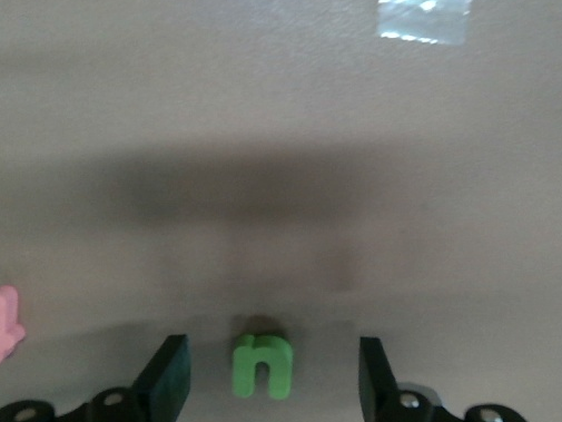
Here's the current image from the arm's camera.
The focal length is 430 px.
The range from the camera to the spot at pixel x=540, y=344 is 16.7 cm.
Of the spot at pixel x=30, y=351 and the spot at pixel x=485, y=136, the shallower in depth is the spot at pixel x=485, y=136.
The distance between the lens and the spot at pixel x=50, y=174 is 16.2 cm.
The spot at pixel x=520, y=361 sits 17.0 cm from the camera.
